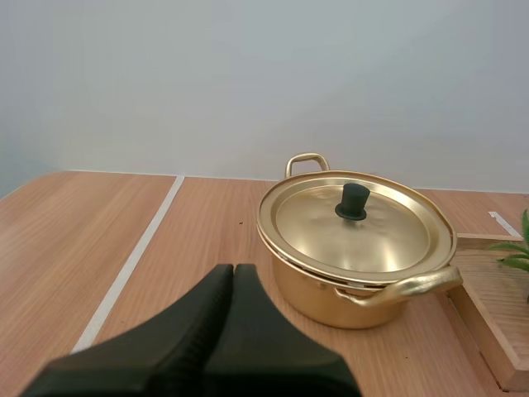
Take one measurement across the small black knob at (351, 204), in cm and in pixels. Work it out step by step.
Real span: about 3.1 cm
Edge pixels: (349, 218), (356, 183)
Span in pixels = sqrt((356 - 349)^2 + (218 - 183)^2) = 36 px
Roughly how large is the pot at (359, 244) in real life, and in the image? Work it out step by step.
Real span: about 15.5 cm
Edge pixels: (257, 215), (451, 286)
Span in pixels = sqrt((451 - 257)^2 + (286 - 215)^2) = 207 px
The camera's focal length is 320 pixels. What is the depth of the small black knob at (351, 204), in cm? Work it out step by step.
Depth = focal length * real span / span in pixels = 320 * 3.1 / 36 = 27.6 cm
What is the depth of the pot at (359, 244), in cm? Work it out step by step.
Depth = focal length * real span / span in pixels = 320 * 15.5 / 207 = 24.0 cm
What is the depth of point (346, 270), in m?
0.23
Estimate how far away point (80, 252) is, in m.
0.34
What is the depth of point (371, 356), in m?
0.25
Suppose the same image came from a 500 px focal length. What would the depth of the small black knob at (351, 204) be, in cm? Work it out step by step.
Depth = focal length * real span / span in pixels = 500 * 3.1 / 36 = 43.1 cm
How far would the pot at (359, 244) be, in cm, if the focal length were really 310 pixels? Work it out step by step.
Depth = focal length * real span / span in pixels = 310 * 15.5 / 207 = 23.2 cm
